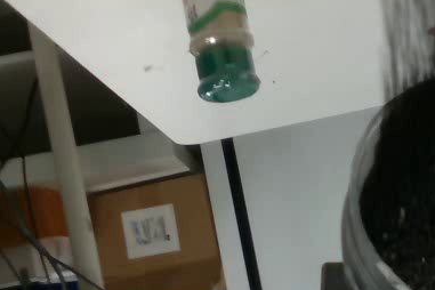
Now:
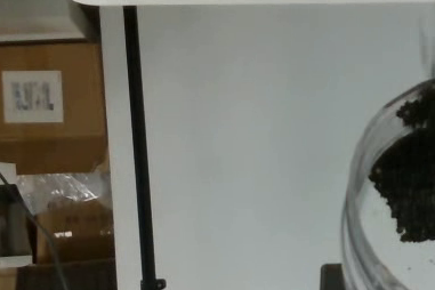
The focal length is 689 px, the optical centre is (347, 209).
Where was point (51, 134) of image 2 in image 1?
[171, 262]
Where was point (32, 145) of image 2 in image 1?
[155, 275]
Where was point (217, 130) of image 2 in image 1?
[319, 234]
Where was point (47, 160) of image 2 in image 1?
[169, 287]
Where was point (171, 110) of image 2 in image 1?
[274, 222]
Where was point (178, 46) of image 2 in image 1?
[273, 163]
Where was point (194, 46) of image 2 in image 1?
[287, 160]
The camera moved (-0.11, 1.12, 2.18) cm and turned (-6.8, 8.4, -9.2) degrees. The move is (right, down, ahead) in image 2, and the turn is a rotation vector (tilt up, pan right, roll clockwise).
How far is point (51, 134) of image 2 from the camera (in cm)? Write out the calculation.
Match in image 1: (171, 262)
Lens distortion: small
Corrected for the turn = (171, 262) rotated by (6.8, -8.4, 9.2) degrees = (59, 142)
Disparity in x = 59 - 51 = 8 px, too small to triangulate
Depth by eye ≈ 124.6 cm
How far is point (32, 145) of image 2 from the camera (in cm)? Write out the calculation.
Match in image 1: (155, 275)
Lens distortion: small
Corrected for the turn = (155, 275) rotated by (6.8, -8.4, 9.2) degrees = (39, 153)
Disparity in y = 153 - 145 = 8 px, too small to triangulate
Depth by eye ≈ 124.9 cm
